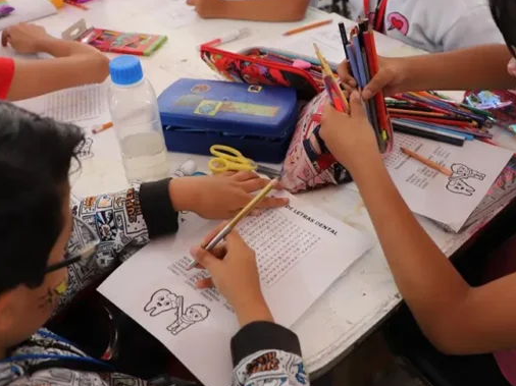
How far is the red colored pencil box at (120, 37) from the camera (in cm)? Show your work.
Edges: (64, 29), (157, 49)
Physical size parallel to the image plane ≈ 22.4 cm
Size in pixels = √((157 − 64)² + (49 − 29)²) = 95 px
Focal length ≈ 580 px
Depth = focal length × physical size ÷ size in pixels = 580 × 22.4 ÷ 95 = 136.8 cm
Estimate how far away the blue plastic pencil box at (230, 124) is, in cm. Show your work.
Edges: (157, 105), (297, 120)
Physical size parallel to the image plane ≈ 24.4 cm
Size in pixels = √((297 − 157)² + (120 − 105)²) = 141 px
Depth = focal length × physical size ÷ size in pixels = 580 × 24.4 ÷ 141 = 100.4 cm
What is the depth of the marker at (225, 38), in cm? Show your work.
Edges: (207, 46), (249, 29)
Physical size parallel to the image plane ≈ 10.8 cm
Size in pixels = √((249 − 207)² + (46 − 29)²) = 45 px
Depth = focal length × physical size ÷ size in pixels = 580 × 10.8 ÷ 45 = 139.2 cm
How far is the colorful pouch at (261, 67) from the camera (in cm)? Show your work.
Edges: (199, 52), (323, 85)
Physical size parallel to the image plane ≈ 22.9 cm
Size in pixels = √((323 − 199)² + (85 − 52)²) = 128 px
Depth = focal length × physical size ÷ size in pixels = 580 × 22.9 ÷ 128 = 103.8 cm
